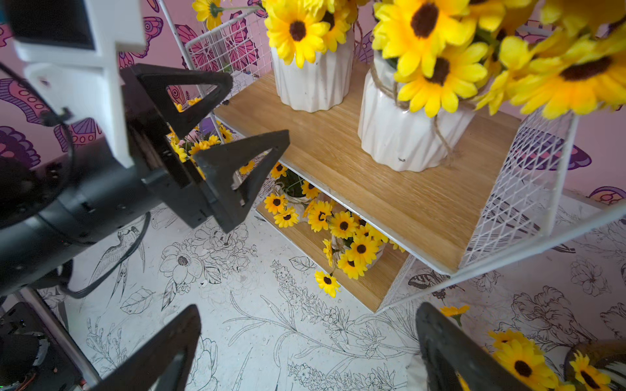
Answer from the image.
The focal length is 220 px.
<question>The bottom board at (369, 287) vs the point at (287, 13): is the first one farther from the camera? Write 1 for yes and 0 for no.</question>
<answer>1</answer>
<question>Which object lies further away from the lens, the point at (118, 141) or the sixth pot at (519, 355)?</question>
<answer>sixth pot at (519, 355)</answer>
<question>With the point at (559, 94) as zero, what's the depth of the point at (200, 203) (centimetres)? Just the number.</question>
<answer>7.0</answer>
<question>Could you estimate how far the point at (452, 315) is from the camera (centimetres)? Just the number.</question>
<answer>26.5</answer>
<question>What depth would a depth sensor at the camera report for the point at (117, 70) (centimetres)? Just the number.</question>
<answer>10.9</answer>
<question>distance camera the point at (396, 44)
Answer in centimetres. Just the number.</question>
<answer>9.4</answer>
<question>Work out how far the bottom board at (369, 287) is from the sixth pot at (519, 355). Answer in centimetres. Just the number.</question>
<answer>19.6</answer>
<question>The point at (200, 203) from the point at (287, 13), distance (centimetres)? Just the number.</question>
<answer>12.7</answer>
